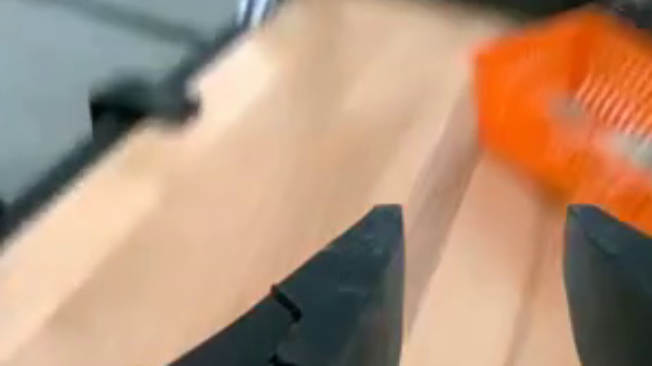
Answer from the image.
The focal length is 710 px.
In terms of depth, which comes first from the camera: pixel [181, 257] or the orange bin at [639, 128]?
pixel [181, 257]
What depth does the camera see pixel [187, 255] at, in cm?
33.7 cm
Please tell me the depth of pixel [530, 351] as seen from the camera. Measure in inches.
11.9 in
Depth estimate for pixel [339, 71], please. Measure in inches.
18.4 in
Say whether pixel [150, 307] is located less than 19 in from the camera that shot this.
yes
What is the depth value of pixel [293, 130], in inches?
16.3 in
